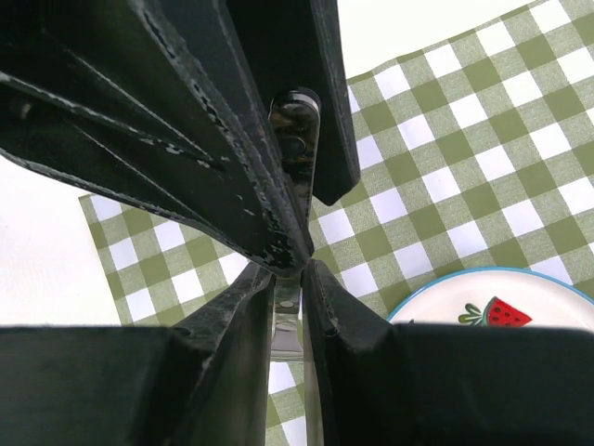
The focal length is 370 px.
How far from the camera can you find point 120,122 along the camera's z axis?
79 millimetres

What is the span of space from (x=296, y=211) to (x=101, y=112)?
0.157ft

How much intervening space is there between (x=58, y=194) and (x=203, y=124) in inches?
13.89

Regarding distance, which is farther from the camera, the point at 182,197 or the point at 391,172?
the point at 391,172

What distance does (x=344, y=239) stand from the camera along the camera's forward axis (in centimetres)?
31.3

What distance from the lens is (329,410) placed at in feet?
0.20

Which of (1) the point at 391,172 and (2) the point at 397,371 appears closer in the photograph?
(2) the point at 397,371

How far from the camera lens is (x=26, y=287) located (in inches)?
13.76

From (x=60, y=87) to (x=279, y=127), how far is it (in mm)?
46

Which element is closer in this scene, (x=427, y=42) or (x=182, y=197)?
(x=182, y=197)

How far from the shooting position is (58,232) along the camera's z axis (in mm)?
350

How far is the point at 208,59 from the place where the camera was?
2.51 inches

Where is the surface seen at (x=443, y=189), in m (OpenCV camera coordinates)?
(0.125, -0.026, 0.306)

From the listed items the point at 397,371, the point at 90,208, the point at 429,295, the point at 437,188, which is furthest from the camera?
the point at 90,208

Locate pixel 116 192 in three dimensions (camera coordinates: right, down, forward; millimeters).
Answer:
(-43, -7, 88)

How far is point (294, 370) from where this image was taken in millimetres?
308

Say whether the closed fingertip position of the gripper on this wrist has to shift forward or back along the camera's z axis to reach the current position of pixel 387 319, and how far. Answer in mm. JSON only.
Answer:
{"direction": "forward", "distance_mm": 141}

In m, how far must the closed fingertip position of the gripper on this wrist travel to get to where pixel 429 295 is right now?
0.18

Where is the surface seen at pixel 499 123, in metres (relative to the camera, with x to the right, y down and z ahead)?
(0.174, -0.082, 0.306)

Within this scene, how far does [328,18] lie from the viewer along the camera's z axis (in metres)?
0.09

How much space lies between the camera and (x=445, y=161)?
30.8cm

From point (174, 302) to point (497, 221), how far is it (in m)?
0.29

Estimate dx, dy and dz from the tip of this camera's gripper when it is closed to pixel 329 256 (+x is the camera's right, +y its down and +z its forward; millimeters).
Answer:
(32, 13, 164)

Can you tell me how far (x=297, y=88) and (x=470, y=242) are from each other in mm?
263

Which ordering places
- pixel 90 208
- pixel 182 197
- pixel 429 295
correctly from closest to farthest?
pixel 182 197, pixel 429 295, pixel 90 208

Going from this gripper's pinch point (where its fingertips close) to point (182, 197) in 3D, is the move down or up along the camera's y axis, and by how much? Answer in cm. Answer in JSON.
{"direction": "up", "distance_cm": 2.4}

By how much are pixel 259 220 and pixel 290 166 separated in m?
0.02
